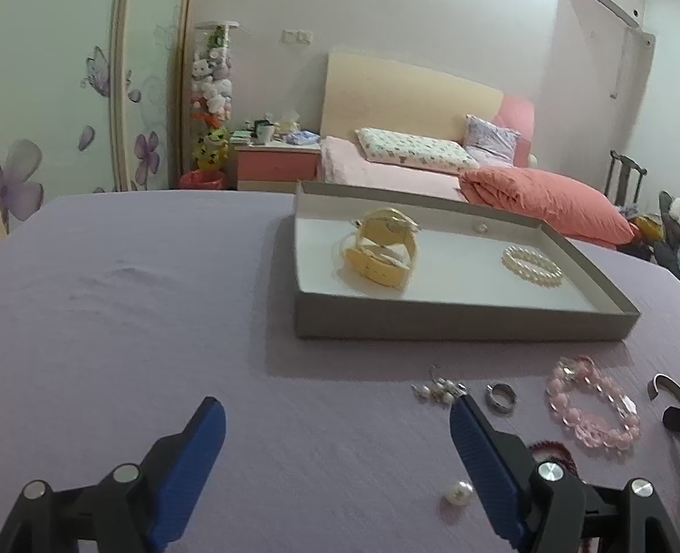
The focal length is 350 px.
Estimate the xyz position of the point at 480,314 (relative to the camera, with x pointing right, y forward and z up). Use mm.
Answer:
(95, 223, -24)

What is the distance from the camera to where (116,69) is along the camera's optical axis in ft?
3.322

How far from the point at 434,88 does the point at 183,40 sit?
1.589 meters

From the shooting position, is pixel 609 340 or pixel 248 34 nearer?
pixel 609 340

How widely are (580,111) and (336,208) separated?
2.946m

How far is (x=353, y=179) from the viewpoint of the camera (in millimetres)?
1512

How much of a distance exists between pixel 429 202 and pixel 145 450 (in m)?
0.375

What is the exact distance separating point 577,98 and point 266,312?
3.078 m

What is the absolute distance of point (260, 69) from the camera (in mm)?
1869

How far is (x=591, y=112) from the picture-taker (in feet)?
7.078

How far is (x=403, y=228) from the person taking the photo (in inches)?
12.37

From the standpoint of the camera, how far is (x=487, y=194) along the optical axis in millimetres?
1453

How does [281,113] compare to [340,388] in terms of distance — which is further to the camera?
[281,113]

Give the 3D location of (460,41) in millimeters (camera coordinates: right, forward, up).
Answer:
(786, 1868, 1587)

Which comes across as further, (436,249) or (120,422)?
(436,249)

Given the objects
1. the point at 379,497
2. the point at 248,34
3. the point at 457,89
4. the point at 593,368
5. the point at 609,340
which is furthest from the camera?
the point at 457,89

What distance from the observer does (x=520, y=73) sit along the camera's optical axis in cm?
199.4

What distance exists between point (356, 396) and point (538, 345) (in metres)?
0.164

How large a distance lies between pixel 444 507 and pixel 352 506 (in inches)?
1.77

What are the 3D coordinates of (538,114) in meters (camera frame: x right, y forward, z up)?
(1.492, 2.167, 1.271)

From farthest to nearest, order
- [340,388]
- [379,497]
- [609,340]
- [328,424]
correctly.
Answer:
1. [609,340]
2. [340,388]
3. [328,424]
4. [379,497]

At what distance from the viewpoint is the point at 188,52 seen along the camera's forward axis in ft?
5.442

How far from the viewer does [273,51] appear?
1816 mm
